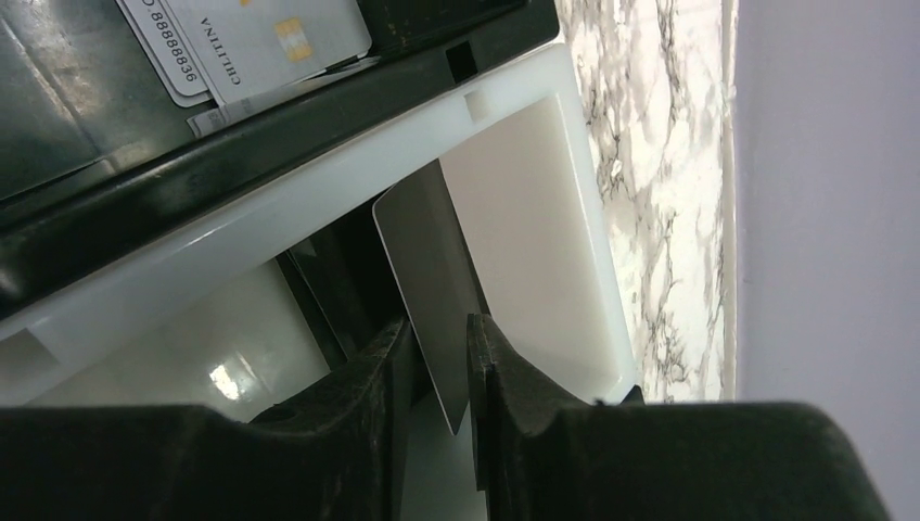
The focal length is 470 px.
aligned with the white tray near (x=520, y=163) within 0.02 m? no
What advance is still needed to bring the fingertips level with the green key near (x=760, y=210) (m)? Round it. green key not visible
